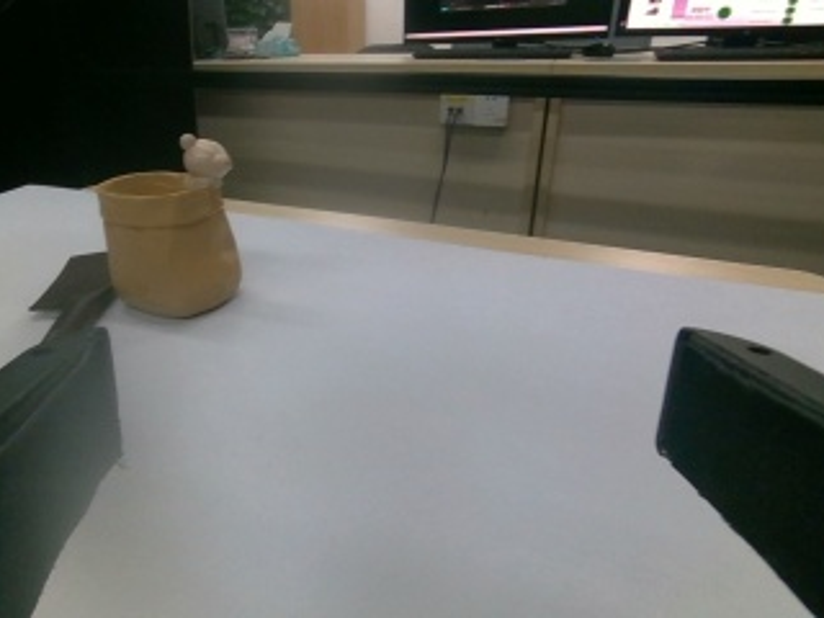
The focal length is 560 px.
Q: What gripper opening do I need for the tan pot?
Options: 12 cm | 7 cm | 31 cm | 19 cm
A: 7 cm
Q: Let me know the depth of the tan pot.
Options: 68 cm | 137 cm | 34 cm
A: 34 cm
